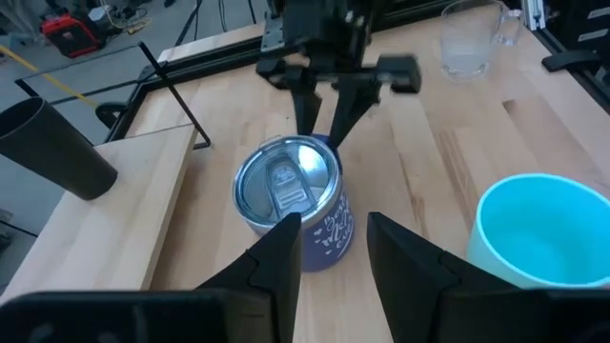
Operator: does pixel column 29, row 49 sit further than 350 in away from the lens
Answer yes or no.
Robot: no
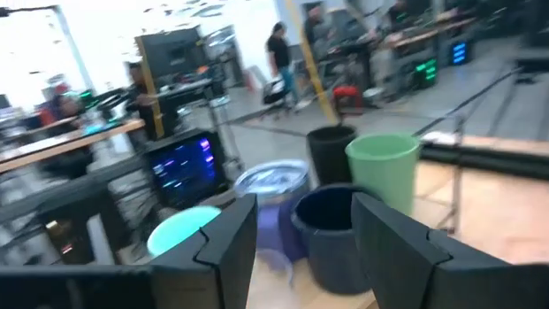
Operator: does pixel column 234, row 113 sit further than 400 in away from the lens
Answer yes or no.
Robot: no
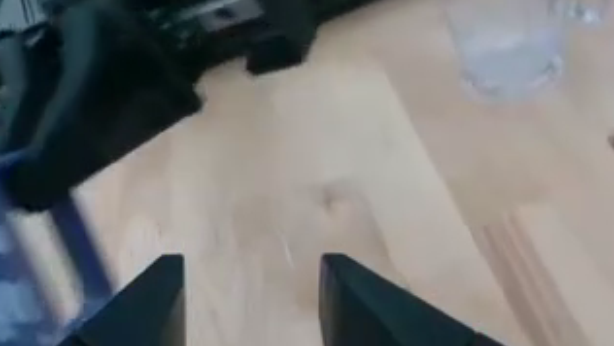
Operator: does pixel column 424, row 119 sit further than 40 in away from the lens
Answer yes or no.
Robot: no
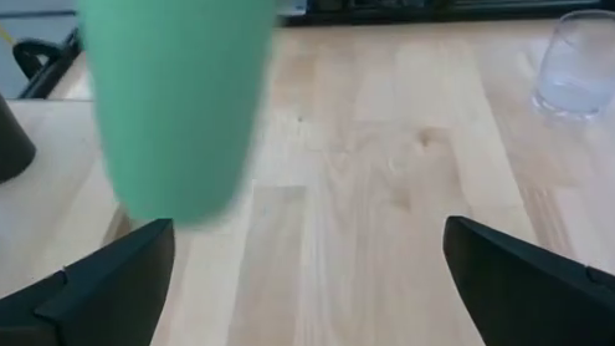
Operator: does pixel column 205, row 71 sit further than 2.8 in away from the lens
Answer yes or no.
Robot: yes
